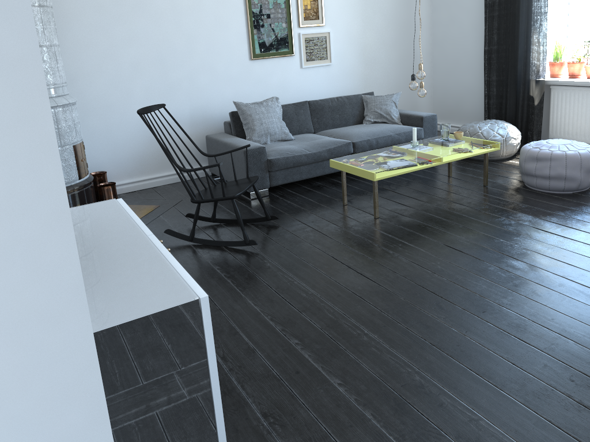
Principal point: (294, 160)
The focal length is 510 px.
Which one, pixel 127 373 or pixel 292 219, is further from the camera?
pixel 292 219

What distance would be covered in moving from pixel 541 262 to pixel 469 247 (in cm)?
43

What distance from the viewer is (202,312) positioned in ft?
4.77

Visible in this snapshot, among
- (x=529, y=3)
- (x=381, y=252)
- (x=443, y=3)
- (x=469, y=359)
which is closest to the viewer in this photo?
(x=469, y=359)

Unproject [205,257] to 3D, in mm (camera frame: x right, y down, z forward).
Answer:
(-618, 669, 3498)

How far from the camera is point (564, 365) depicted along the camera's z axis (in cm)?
214

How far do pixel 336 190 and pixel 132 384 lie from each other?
11.5 feet

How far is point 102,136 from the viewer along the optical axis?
503 cm

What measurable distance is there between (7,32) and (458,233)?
347 cm

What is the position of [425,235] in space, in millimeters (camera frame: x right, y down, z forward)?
(923, 528, 3590)

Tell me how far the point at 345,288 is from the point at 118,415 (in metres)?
1.73

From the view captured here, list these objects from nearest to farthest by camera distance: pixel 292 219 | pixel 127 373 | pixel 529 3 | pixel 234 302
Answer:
1. pixel 127 373
2. pixel 234 302
3. pixel 292 219
4. pixel 529 3

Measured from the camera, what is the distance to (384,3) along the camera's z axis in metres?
6.46

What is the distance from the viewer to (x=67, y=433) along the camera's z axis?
591mm

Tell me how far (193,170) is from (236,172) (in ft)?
4.16

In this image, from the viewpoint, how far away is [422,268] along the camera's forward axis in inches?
122

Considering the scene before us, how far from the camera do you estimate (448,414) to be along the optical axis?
1925 millimetres

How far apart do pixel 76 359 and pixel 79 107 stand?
4.72 meters

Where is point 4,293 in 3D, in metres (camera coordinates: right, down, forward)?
(-0.30, 0.14, 0.53)

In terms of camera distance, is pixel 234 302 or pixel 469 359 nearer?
pixel 469 359

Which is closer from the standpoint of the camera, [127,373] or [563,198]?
[127,373]

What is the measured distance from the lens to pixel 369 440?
1829mm

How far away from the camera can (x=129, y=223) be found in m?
9.38
